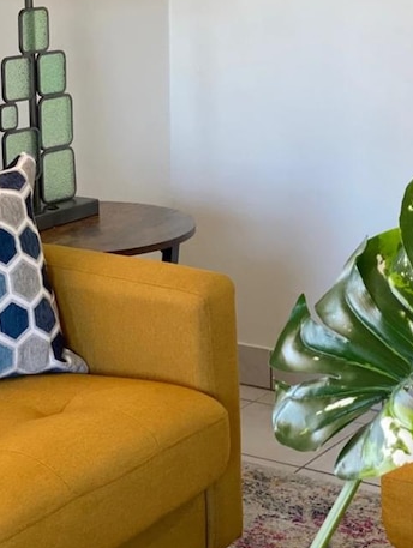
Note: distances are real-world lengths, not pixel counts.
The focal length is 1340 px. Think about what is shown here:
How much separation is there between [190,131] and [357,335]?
2.70 meters

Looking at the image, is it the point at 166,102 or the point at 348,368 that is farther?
the point at 166,102

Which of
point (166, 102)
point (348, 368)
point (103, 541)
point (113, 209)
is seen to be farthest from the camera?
point (166, 102)

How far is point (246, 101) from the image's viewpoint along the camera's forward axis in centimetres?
353

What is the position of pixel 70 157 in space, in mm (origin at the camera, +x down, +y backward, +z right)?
(-263, -3003, -307)

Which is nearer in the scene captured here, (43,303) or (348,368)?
(348,368)

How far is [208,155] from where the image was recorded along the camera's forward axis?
3630 mm

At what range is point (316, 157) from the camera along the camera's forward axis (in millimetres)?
3445

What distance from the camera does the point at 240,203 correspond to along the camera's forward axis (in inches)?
142

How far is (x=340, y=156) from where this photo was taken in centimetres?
340

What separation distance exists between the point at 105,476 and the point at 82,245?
82 centimetres

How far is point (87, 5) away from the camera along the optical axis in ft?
10.9

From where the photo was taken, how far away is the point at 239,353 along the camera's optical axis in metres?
3.66

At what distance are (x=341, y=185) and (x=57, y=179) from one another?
81 cm

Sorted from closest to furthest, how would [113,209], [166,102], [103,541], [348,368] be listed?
[348,368] → [103,541] → [113,209] → [166,102]

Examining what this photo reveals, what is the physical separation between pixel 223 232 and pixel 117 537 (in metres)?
1.71

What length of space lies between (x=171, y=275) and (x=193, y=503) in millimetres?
395

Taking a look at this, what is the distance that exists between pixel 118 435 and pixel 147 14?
1731 millimetres

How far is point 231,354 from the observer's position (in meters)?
2.34

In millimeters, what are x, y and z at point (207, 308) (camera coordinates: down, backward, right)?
(59, -2269, 1)

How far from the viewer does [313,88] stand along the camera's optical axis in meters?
3.41

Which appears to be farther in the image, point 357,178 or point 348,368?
point 357,178

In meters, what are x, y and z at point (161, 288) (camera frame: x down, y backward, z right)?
(0.02, -2.31, -0.08)
